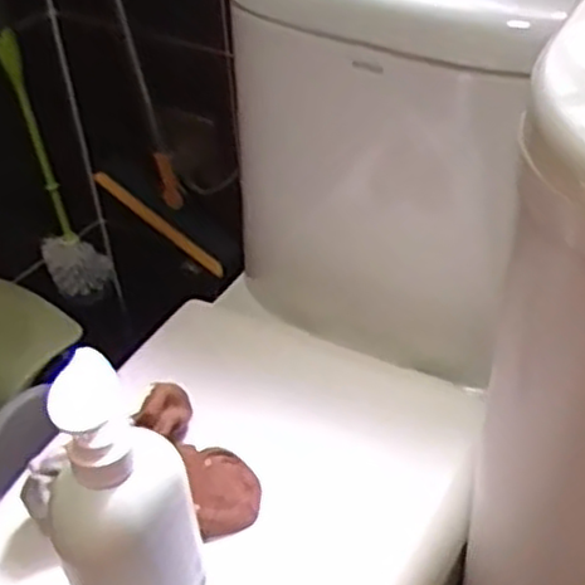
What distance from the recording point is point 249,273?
954 millimetres

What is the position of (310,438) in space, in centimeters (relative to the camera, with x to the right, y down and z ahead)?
(1.6, 13.6, 79.9)

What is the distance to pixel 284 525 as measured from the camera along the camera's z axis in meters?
0.78

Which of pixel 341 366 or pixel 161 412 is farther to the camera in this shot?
pixel 341 366

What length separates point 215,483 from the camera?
66.0 cm

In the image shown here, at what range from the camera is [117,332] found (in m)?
1.25

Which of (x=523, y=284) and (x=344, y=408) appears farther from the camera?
(x=344, y=408)

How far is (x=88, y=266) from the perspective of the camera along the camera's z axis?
1.22 m

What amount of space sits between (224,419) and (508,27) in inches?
16.67

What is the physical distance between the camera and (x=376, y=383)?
0.80 metres

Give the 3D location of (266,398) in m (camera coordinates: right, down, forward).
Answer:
(-0.025, 0.099, 0.813)

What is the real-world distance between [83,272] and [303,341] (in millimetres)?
507

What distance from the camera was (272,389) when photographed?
32.05 inches

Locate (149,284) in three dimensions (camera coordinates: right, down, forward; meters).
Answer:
(-0.196, -0.009, 1.211)

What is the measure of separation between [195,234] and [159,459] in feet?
2.34

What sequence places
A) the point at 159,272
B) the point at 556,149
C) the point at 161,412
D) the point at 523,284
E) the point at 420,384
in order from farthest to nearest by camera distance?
the point at 159,272, the point at 420,384, the point at 161,412, the point at 523,284, the point at 556,149

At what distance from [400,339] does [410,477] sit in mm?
180

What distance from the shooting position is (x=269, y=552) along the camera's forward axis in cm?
77.8

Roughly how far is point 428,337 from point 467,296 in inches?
2.35

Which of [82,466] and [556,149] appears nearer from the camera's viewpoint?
[556,149]

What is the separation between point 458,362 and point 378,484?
0.550ft

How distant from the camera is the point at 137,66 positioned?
1172 millimetres

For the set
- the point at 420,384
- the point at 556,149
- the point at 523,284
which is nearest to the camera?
the point at 556,149
